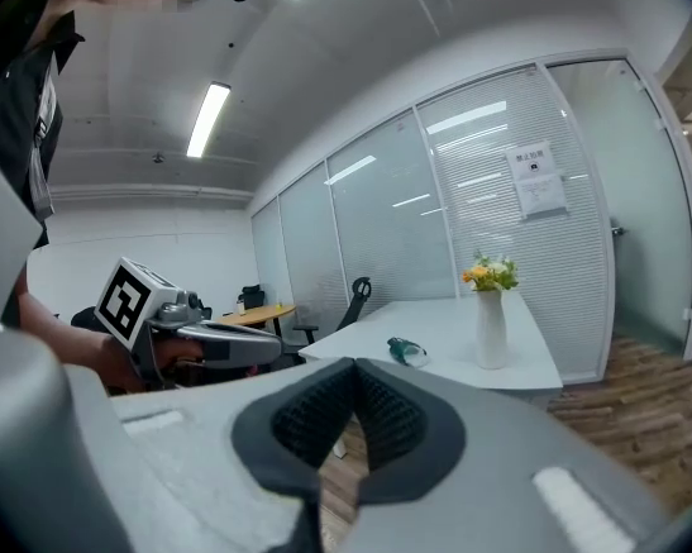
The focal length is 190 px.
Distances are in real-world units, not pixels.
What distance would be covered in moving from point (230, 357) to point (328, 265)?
203.7 centimetres

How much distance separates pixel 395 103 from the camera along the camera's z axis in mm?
1347

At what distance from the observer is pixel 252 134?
2661 mm

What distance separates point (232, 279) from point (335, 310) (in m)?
2.209

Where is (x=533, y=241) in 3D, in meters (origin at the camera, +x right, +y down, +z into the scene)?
(1.234, -0.217, 0.915)

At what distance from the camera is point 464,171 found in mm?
1133

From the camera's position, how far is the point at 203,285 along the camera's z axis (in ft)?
9.293

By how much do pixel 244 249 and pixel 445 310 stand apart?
351.6 centimetres

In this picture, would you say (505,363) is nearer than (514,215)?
Yes

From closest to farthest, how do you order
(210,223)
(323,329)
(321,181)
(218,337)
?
1. (218,337)
2. (321,181)
3. (323,329)
4. (210,223)

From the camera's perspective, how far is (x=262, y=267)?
331.9cm

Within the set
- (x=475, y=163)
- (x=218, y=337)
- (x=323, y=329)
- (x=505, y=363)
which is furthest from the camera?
(x=323, y=329)

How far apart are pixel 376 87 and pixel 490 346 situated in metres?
2.369

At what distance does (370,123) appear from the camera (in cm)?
155.3

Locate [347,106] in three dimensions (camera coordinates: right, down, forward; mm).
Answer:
(-10, -1912, 1687)

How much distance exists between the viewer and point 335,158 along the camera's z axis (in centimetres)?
189.0

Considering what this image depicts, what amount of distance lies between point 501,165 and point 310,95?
2635 mm

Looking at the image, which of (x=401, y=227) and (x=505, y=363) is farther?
(x=401, y=227)

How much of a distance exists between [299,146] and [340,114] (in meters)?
0.783

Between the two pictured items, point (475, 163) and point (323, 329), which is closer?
point (475, 163)

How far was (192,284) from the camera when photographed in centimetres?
271.8

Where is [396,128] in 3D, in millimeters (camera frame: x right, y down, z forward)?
(448, -1343, 1401)

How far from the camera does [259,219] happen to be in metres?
3.192
